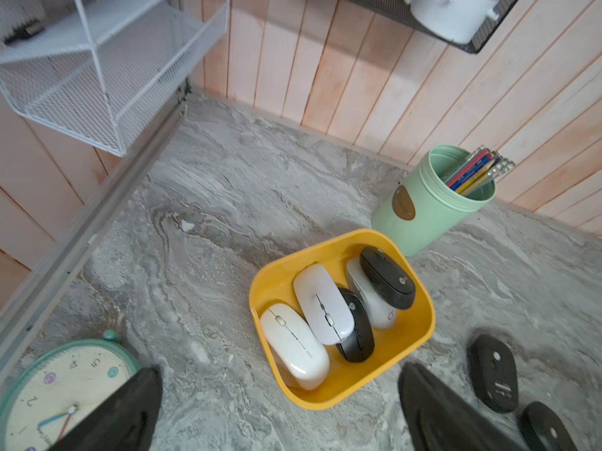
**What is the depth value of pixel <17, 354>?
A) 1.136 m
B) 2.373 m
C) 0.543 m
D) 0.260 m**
D) 0.260 m

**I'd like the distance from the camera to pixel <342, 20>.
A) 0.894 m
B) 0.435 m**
B) 0.435 m

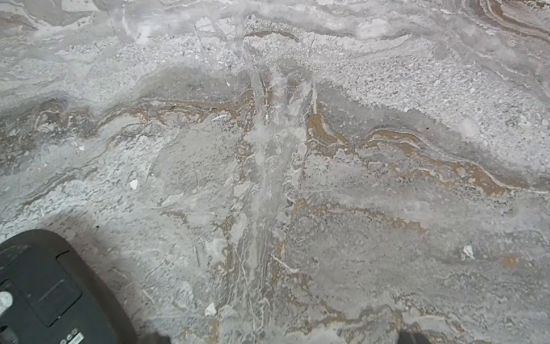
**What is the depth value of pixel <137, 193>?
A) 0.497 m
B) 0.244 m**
B) 0.244 m

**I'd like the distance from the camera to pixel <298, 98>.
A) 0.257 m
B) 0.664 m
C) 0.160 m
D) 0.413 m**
A) 0.257 m

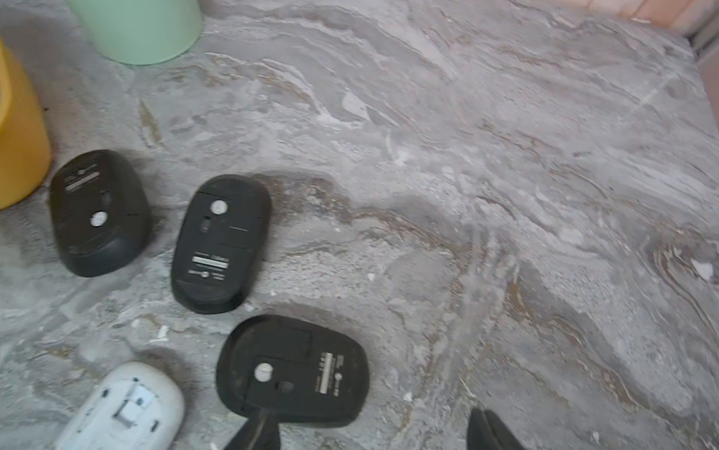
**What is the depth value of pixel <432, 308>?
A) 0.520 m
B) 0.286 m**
B) 0.286 m

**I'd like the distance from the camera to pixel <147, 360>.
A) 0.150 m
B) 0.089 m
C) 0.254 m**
C) 0.254 m

